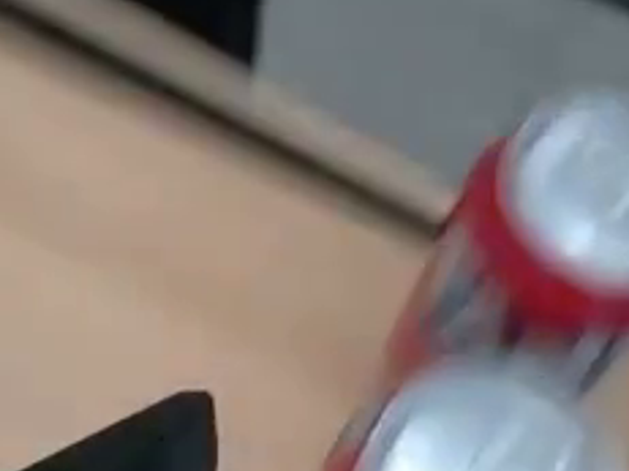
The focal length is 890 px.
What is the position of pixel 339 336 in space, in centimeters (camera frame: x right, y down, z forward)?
(1.0, 3.5, 31.0)

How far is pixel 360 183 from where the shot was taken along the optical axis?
0.348m

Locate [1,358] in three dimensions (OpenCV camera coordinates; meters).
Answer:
(-0.097, 0.039, 0.292)

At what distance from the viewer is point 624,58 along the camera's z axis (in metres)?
1.470

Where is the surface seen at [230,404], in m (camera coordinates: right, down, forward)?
(-0.026, 0.055, 0.291)

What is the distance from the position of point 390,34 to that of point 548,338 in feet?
4.176

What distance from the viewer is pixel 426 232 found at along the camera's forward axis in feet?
1.114

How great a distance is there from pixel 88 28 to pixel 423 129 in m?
1.009

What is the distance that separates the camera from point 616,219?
0.193 meters

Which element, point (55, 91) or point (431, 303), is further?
point (55, 91)

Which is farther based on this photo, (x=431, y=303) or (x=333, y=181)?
(x=333, y=181)

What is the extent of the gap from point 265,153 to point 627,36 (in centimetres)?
132.0

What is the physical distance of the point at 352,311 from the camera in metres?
0.316

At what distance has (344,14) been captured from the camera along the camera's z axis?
144.1 centimetres

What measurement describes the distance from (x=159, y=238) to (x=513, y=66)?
120.2cm

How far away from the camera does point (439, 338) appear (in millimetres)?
251

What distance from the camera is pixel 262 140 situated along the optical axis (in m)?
0.351

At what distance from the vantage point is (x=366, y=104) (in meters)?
1.351

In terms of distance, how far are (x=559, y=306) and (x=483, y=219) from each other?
0.096ft

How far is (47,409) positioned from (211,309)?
6.1 centimetres
